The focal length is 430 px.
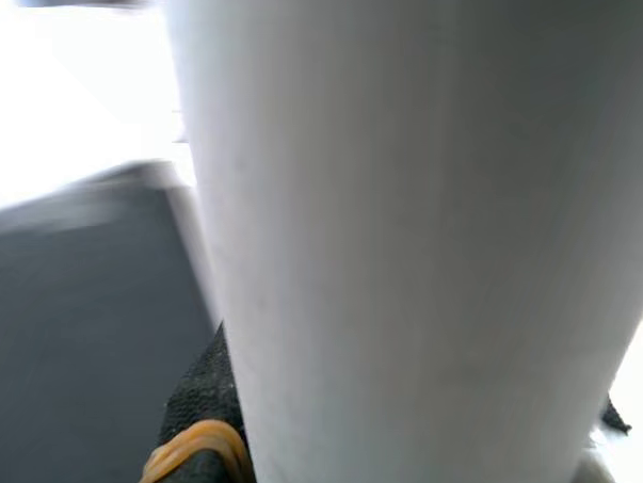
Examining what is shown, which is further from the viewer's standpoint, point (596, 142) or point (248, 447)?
point (248, 447)

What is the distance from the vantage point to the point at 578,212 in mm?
34

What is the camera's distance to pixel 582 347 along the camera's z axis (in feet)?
0.131

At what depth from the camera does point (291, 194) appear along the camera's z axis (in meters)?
0.036

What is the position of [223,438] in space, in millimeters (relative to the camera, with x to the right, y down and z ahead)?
(-14, 28, 61)

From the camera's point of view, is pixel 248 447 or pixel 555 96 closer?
pixel 555 96

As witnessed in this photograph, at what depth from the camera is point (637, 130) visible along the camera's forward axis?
0.108ft

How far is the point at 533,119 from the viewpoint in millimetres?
33

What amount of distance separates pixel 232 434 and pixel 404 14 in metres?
0.057

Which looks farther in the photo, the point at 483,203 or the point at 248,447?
the point at 248,447

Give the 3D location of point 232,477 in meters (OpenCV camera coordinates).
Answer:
(-0.013, 0.034, 0.062)

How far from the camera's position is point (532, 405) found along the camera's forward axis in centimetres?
4.4

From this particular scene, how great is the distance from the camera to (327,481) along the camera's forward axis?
0.062 metres

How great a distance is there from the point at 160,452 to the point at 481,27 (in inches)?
2.52

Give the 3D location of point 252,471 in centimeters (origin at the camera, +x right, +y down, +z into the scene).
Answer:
(-1.0, 3.4, 6.5)

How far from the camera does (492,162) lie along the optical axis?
0.111 feet

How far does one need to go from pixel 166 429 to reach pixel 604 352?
58 mm

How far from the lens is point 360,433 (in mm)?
48

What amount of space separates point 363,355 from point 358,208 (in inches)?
0.60
